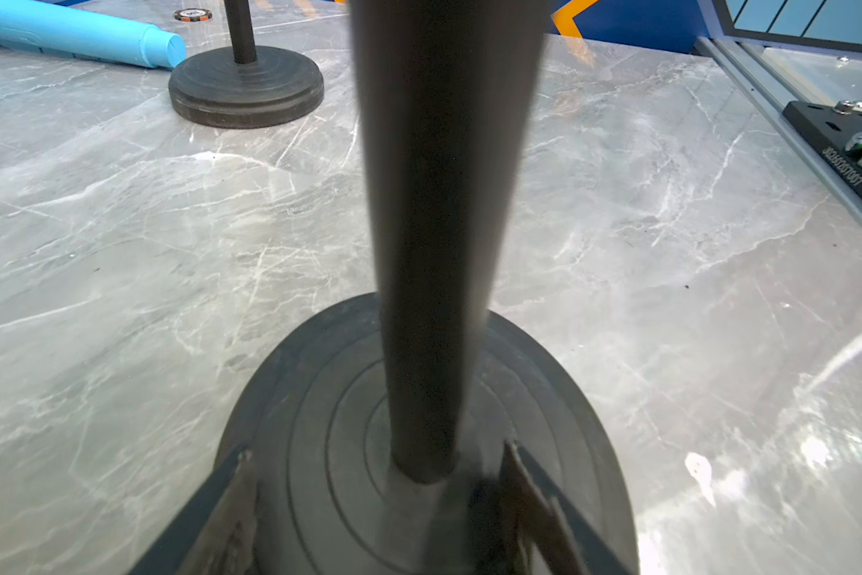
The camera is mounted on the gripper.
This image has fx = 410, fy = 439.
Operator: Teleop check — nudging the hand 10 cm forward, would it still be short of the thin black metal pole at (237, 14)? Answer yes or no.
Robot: yes
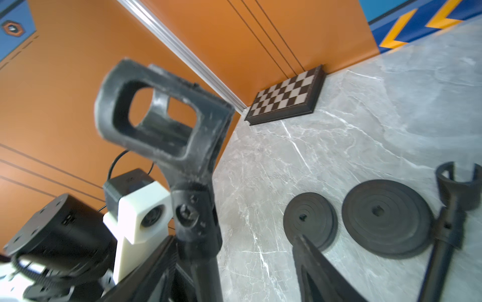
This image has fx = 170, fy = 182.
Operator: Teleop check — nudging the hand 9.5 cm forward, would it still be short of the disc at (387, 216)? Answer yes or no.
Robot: yes
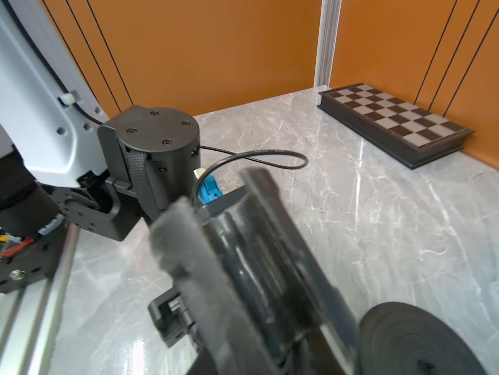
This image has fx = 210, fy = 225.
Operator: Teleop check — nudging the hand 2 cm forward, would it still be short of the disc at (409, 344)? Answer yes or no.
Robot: yes
